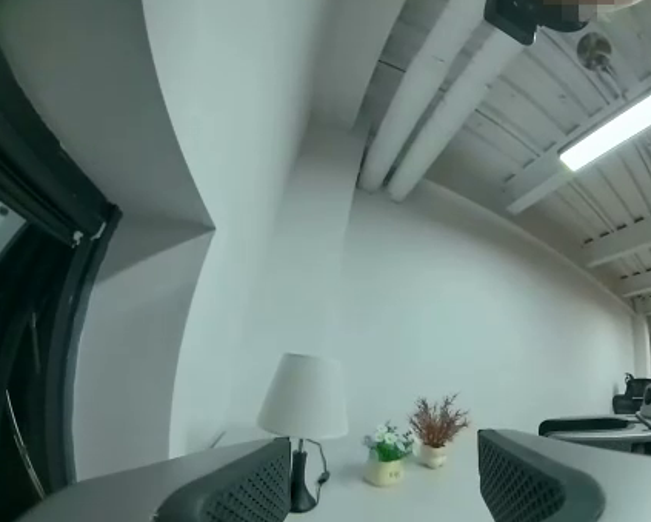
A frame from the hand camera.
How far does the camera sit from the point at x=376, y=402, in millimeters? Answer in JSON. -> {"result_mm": 1155}
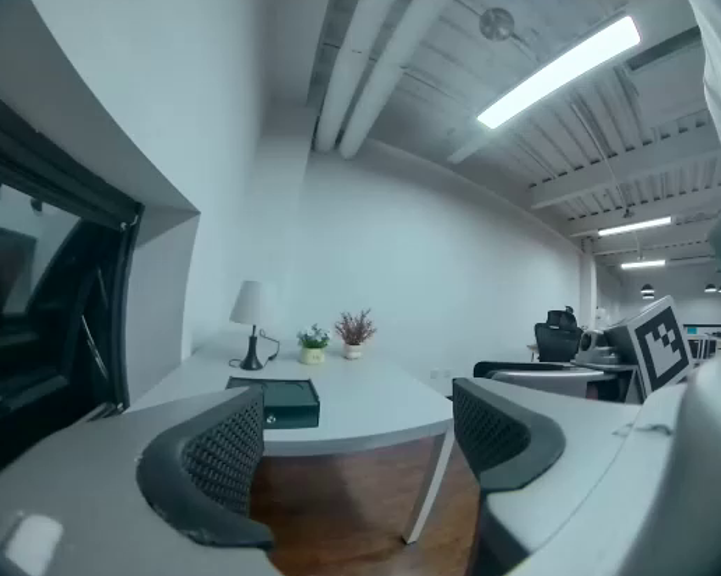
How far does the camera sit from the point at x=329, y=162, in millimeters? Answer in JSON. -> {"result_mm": 1688}
